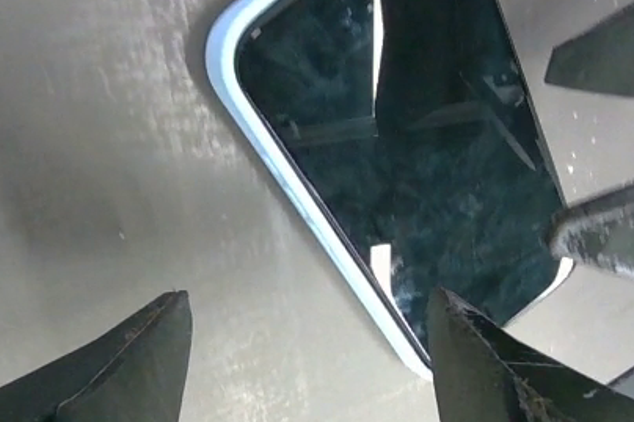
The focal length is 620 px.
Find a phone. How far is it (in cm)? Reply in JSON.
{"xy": [366, 71], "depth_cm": 15.7}
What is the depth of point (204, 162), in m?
0.16
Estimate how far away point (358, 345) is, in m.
0.21
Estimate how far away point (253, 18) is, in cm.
14.2
